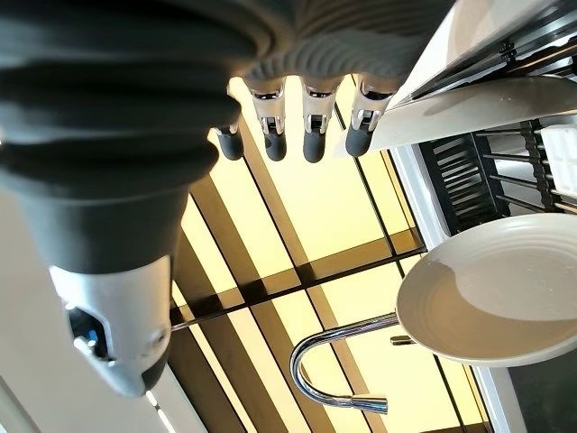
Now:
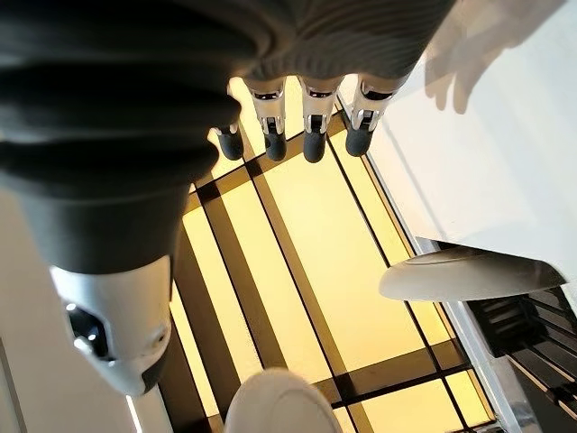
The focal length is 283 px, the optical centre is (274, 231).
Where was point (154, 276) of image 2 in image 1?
on the gripper
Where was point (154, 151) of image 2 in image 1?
on the gripper
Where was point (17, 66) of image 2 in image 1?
on the gripper
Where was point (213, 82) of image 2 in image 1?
on the gripper
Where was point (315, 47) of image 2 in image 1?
on the gripper
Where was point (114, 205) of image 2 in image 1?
on the gripper
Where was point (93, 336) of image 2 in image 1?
on the gripper
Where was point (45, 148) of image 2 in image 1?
on the gripper
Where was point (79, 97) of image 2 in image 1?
on the gripper
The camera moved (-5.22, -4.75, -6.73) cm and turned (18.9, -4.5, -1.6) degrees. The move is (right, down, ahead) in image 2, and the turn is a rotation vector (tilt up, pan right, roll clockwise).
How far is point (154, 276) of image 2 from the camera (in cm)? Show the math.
Same point in image 1: it moves with the camera, so can't triangulate
Depth by eye ≈ 6.2 cm
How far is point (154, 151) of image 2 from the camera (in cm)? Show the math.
Same point in image 1: it moves with the camera, so can't triangulate
Depth by eye ≈ 5.2 cm
